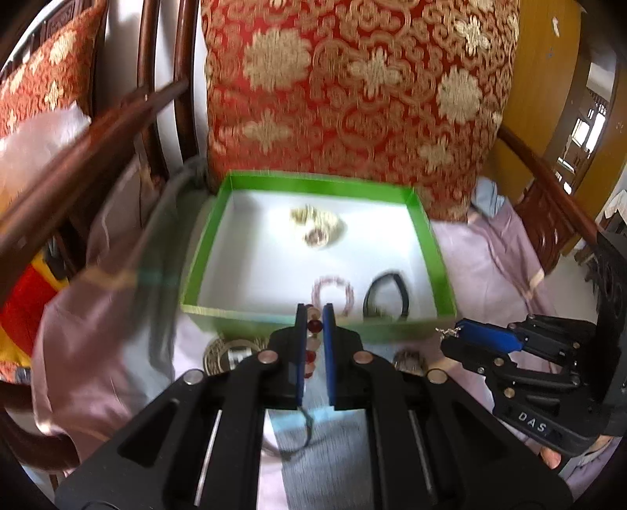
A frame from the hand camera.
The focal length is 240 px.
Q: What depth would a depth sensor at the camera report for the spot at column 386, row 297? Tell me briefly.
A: 29.4 centimeters or so.
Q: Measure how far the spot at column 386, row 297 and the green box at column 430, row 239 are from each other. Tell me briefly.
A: Just about 9.3 centimeters.
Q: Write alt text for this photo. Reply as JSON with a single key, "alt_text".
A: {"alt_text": "A black gripper with blue-tipped fingers holds a string of red beads in front of a green-rimmed white box containing small accessories, with a red and gold cushion behind it."}
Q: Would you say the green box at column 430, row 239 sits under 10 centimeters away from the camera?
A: no
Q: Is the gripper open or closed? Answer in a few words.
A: Nearly closed
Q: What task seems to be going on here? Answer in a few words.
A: Sorting bracelets and accessories
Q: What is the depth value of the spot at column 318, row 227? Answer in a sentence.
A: It's 30.7 centimeters away.
